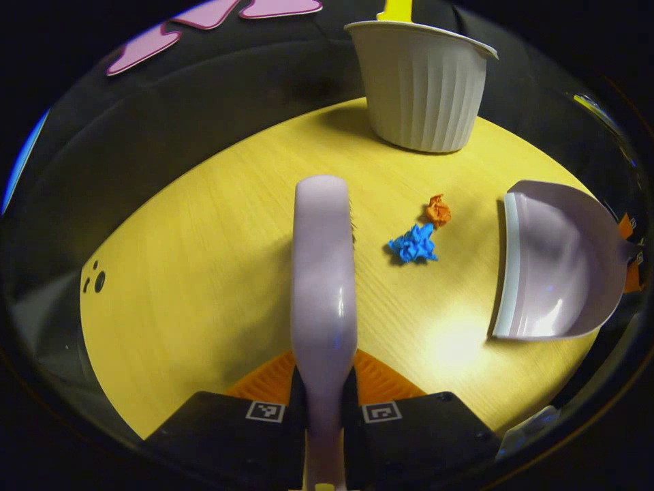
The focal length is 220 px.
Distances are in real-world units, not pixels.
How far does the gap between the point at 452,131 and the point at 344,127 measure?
0.192 meters

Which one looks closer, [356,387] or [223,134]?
[356,387]

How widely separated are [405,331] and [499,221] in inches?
7.53

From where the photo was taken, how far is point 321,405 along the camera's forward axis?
87 millimetres

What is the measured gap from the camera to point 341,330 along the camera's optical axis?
0.100m

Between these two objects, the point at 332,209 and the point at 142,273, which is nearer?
the point at 332,209

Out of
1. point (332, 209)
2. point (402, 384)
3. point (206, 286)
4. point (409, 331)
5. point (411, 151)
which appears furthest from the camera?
point (411, 151)

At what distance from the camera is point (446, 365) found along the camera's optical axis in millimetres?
139

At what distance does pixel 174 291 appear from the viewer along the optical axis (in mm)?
210

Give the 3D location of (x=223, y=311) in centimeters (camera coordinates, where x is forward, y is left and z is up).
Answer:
(19.2, 10.4, -7.5)

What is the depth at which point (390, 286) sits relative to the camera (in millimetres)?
186

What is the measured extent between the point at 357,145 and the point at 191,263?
30.6 centimetres

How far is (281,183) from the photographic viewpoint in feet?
0.914

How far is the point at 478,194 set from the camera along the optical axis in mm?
229

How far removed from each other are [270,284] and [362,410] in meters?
0.160

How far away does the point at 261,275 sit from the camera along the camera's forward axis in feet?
0.688

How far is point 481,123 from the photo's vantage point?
33.6 cm

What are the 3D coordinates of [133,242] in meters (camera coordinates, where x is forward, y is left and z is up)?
(0.266, 0.333, 0.009)

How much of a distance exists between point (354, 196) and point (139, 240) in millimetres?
351

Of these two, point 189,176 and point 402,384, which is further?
point 189,176

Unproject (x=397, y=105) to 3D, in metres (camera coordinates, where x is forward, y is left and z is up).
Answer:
(0.228, -0.097, 0.217)

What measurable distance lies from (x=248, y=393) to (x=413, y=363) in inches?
5.28

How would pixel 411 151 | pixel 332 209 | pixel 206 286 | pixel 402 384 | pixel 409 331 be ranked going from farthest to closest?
pixel 411 151 > pixel 206 286 > pixel 409 331 > pixel 332 209 > pixel 402 384
